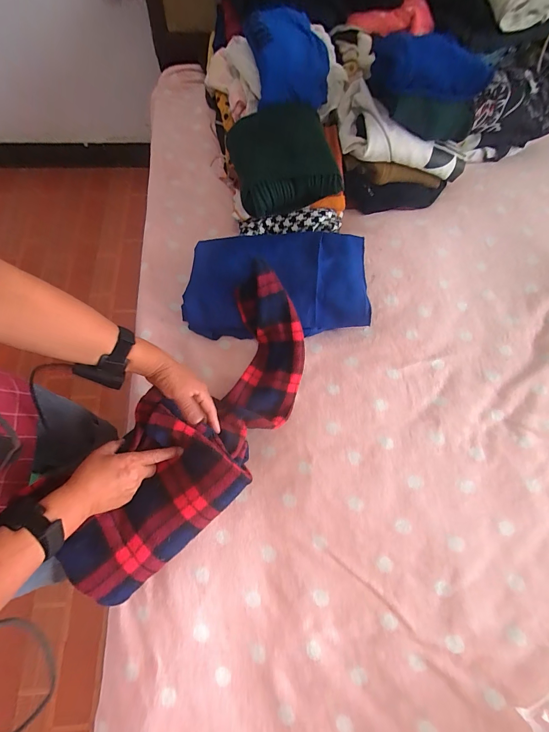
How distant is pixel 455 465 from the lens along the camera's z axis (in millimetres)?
534

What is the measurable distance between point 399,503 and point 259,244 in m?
0.534

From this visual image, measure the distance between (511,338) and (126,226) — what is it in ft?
4.526

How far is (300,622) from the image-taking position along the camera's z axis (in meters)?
0.482

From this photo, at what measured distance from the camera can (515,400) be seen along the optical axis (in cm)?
58.3

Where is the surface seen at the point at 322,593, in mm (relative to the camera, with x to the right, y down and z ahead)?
(74, 346, 488)

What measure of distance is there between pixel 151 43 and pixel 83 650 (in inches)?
74.09

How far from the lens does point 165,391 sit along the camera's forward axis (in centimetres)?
47.1

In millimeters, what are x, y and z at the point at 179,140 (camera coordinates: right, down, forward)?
(-257, -612, 871)

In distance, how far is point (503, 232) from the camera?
2.321ft

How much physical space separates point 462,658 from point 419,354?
18.46 inches

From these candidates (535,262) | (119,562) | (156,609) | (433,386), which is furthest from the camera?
(535,262)

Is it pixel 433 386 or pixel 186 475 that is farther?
pixel 433 386

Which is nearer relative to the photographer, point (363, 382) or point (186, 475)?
point (186, 475)

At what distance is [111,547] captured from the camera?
440 mm

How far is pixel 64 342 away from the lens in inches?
15.45

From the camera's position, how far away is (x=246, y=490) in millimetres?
560

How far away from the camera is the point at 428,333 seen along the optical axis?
62.8 cm

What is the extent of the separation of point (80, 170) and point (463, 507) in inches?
76.85

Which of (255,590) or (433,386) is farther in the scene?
(433,386)

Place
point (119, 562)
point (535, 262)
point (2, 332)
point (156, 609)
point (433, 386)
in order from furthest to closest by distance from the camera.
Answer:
1. point (535, 262)
2. point (433, 386)
3. point (156, 609)
4. point (119, 562)
5. point (2, 332)

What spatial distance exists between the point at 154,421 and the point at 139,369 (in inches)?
3.16

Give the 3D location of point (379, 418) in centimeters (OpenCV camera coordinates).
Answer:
(18.6, 9.3, 56.8)
